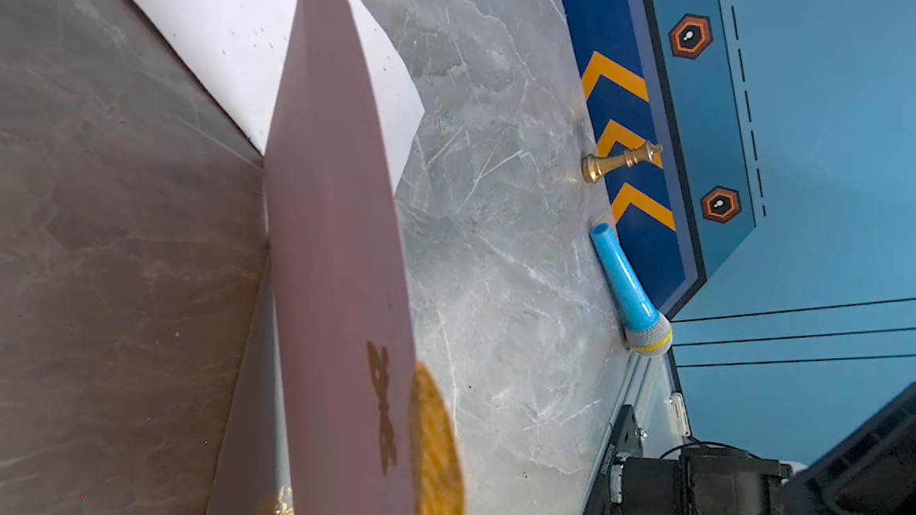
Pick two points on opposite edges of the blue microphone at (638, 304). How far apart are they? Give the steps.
Real size ≈ 15.7 cm
Endpoints: (612, 226), (654, 352)
Size in the image = √((654 − 612)² + (352 − 226)²) = 133 px
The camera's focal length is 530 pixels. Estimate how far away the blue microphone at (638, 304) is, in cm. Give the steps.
Distance from the camera = focal length × real size / size in the image = 530 × 15.7 / 133 = 62.6 cm
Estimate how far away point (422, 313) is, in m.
0.32
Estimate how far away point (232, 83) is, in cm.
23.1
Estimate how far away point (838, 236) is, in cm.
62.7
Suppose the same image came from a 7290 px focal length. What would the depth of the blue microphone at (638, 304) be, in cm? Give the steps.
Distance from the camera = focal length × real size / size in the image = 7290 × 15.7 / 133 = 860.5 cm
